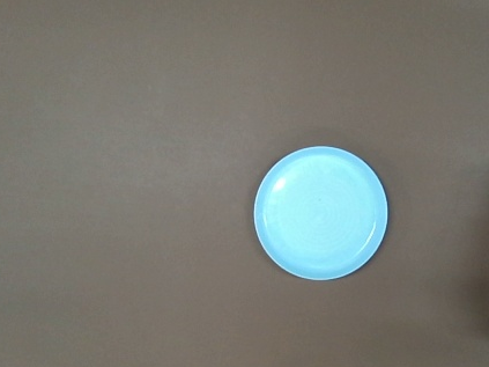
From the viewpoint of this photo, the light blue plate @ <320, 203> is 63.4 cm away.
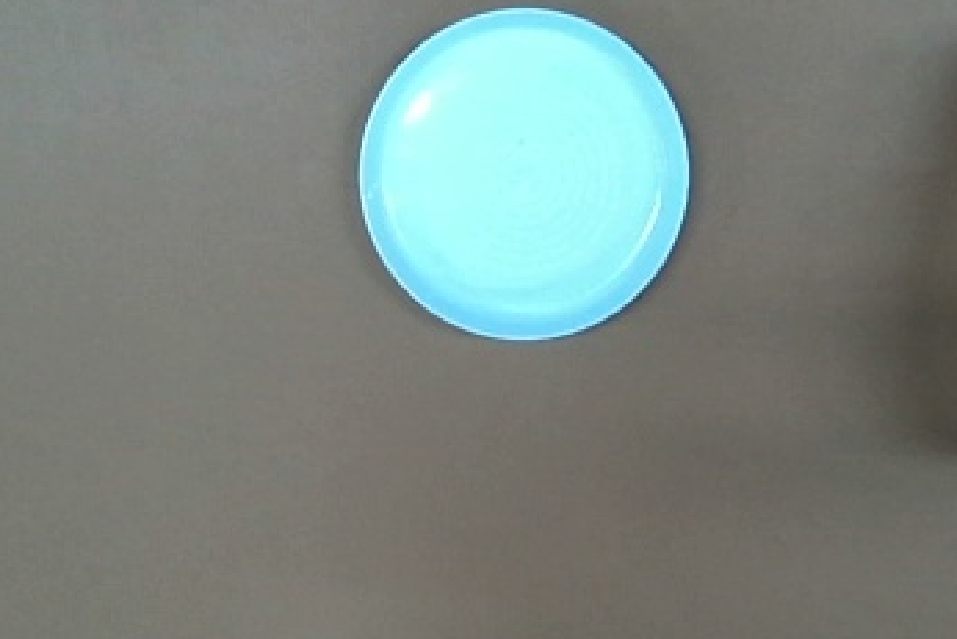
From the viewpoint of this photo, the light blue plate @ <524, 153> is 61.2 cm away.
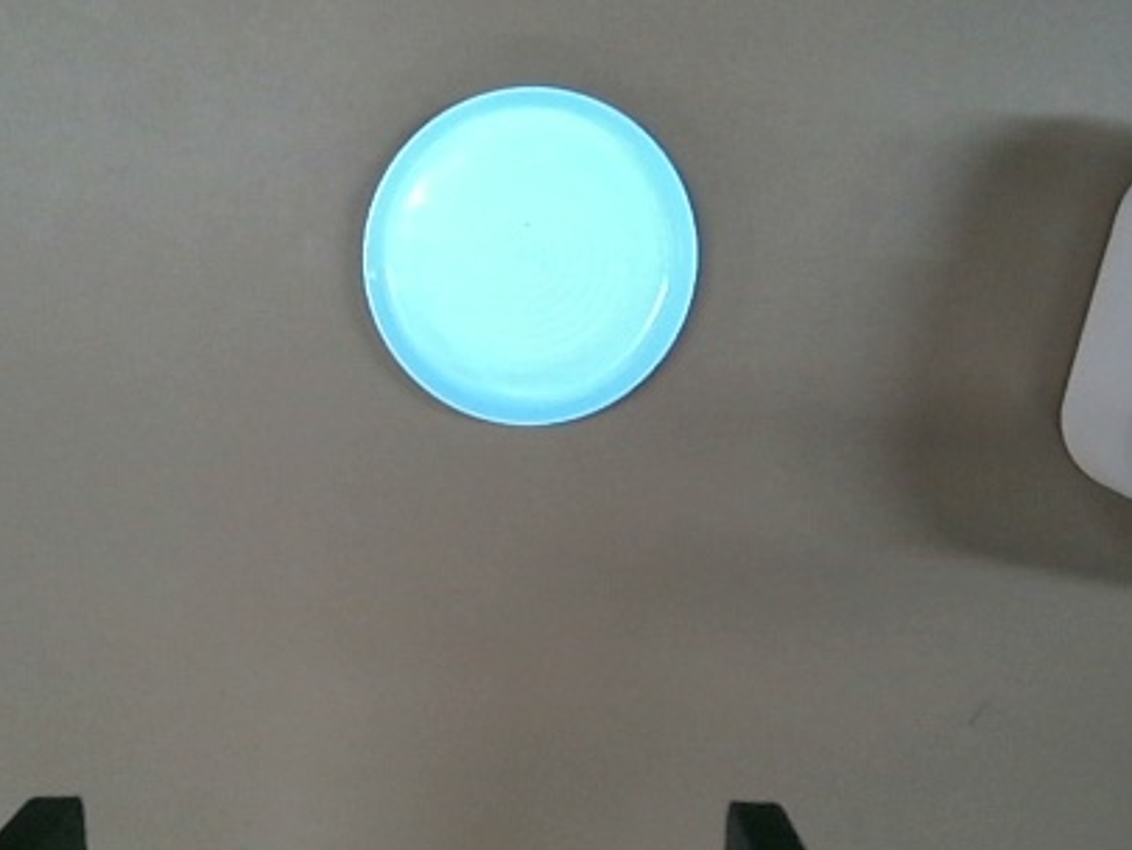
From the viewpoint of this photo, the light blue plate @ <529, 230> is 60.9 cm away.
